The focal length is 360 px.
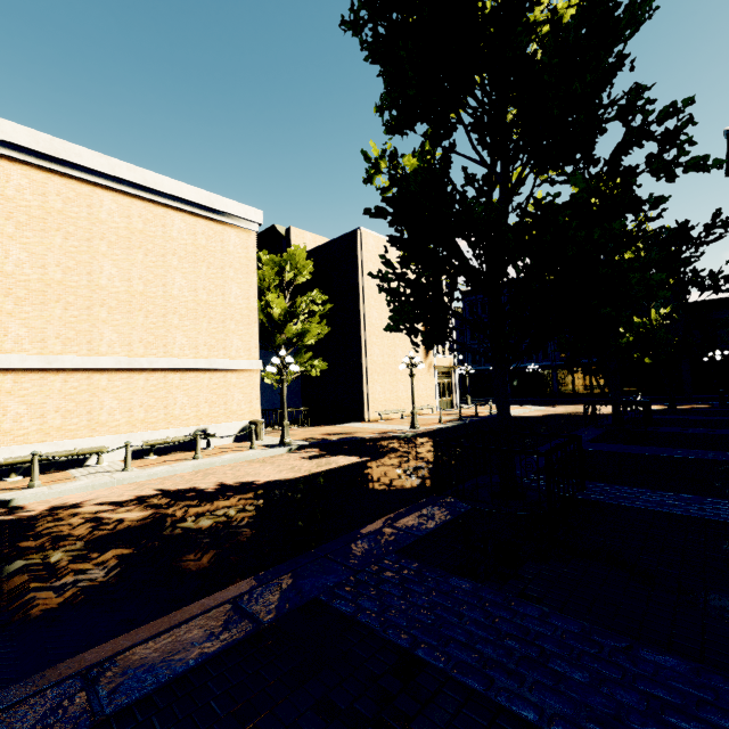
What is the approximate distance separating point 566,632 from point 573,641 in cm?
11

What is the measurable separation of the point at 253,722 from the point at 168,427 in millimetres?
12988

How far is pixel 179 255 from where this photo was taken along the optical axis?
14352 mm

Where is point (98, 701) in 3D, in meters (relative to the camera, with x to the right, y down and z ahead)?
(-1.91, 2.42, 2.62)

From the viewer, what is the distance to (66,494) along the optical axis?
8688 millimetres

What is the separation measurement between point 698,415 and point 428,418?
43.9 feet

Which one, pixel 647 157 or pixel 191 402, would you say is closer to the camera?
pixel 647 157

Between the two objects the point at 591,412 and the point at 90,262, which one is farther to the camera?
the point at 591,412

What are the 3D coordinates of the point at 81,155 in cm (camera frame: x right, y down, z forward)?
(-936, -691, 1205)

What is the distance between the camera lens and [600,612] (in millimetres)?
3402

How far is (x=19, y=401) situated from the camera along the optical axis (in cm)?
1077

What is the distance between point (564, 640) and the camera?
302 centimetres

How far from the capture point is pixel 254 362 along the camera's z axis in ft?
53.4

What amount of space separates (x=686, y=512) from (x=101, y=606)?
26.5 ft

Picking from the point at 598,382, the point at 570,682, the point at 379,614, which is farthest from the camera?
the point at 598,382

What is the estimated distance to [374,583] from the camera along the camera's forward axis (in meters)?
4.00

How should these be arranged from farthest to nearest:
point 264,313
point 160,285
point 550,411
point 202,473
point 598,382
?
point 598,382 → point 550,411 → point 264,313 → point 160,285 → point 202,473

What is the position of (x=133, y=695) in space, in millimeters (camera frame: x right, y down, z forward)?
(-1678, 2408, 2652)

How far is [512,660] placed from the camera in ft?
9.30

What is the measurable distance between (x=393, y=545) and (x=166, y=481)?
290 inches

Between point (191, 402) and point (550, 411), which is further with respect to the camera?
point (550, 411)

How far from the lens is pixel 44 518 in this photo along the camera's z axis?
23.2ft

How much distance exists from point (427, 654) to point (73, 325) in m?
13.8
